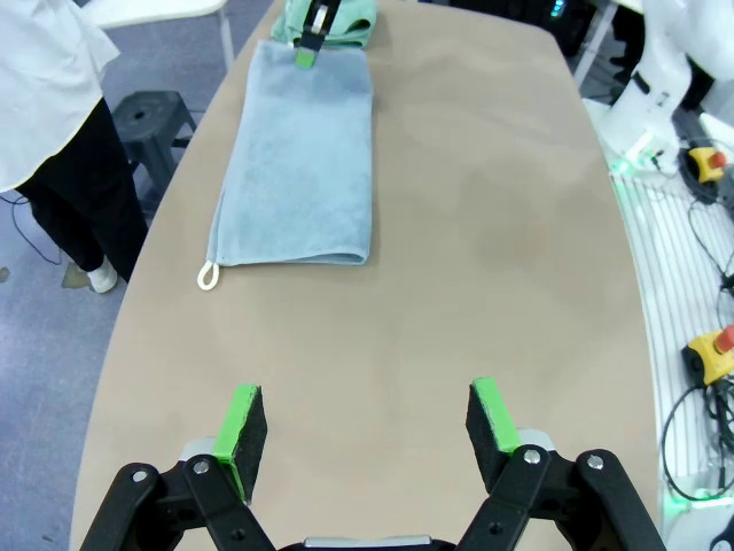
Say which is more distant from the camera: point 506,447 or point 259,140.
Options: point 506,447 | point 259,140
point 259,140
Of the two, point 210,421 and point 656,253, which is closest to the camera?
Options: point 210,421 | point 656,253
point 210,421
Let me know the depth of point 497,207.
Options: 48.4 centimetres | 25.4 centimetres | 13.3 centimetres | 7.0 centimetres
48.4 centimetres
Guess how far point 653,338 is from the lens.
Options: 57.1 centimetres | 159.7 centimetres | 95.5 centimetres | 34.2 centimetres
57.1 centimetres
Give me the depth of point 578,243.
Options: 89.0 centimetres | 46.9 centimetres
46.9 centimetres
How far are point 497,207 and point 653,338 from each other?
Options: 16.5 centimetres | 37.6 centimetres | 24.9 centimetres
37.6 centimetres
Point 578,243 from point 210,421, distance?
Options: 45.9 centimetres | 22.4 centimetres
45.9 centimetres
